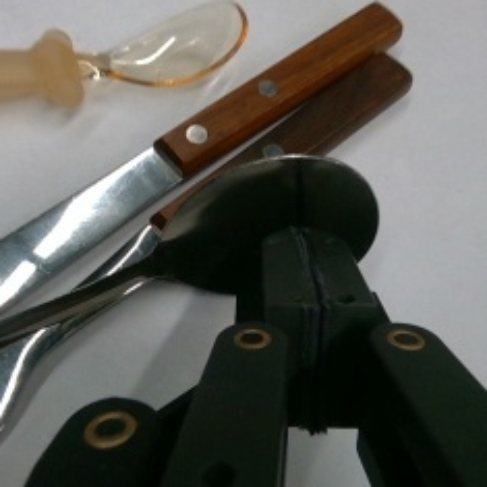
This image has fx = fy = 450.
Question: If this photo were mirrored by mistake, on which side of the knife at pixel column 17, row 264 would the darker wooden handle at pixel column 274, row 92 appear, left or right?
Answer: left

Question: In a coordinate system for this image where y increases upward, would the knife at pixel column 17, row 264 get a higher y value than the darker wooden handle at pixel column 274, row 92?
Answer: no

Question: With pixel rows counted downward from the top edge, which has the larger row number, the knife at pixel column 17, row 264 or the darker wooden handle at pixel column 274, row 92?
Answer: the knife

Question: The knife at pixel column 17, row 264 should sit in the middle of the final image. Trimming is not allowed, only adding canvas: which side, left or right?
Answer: left

